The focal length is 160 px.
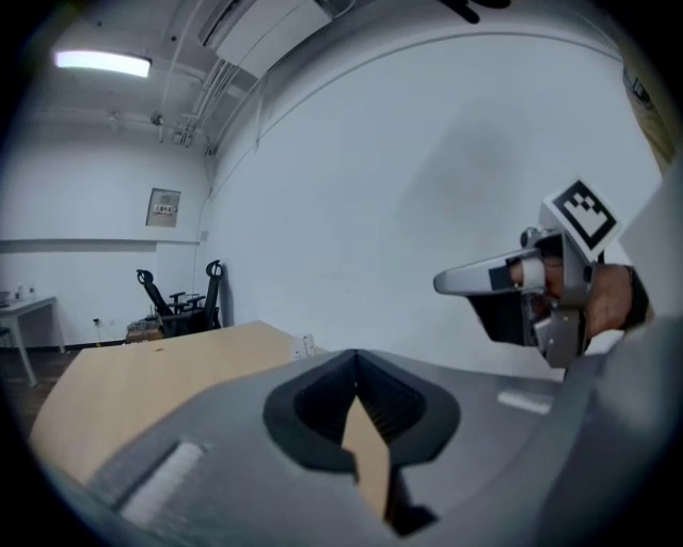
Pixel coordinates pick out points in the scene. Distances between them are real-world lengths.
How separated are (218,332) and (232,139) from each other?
2.349 meters

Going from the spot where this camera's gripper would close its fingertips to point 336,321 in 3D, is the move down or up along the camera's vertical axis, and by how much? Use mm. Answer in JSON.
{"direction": "down", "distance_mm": 126}

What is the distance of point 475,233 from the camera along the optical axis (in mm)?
328

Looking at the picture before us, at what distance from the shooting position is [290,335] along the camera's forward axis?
0.721m

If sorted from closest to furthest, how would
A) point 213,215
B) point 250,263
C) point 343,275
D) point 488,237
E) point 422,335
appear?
point 488,237
point 422,335
point 343,275
point 250,263
point 213,215

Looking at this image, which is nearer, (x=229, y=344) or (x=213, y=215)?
(x=229, y=344)

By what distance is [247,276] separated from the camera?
3.326ft

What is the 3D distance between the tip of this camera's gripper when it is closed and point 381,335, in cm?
39.5

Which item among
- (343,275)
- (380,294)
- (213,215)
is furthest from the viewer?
(213,215)

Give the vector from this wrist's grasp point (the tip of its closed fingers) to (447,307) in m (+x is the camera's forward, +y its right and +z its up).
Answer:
(0.255, 0.247, -0.038)

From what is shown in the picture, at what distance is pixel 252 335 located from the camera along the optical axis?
691 millimetres

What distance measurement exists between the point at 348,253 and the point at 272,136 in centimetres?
108.7

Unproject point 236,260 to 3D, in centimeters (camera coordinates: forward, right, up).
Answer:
(113.8, -88.4, 8.9)

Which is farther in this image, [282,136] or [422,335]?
[282,136]

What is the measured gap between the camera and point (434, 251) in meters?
0.386

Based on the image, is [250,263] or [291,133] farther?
[250,263]

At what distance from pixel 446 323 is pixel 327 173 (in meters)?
0.668

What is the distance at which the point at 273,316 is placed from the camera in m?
0.810

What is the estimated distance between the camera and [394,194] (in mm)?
444

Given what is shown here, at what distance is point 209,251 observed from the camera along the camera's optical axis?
68.34 inches

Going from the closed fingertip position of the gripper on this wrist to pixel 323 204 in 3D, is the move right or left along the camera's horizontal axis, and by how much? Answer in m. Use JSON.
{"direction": "left", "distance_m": 0.098}

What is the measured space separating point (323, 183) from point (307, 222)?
6.91 inches

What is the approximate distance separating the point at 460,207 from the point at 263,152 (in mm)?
1284

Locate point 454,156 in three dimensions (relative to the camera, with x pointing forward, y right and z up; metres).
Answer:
(0.340, 0.296, 0.318)

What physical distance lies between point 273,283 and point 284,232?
0.896 feet

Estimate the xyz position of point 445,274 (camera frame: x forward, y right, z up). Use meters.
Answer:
(0.147, 0.099, -0.003)

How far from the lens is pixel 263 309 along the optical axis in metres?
0.881
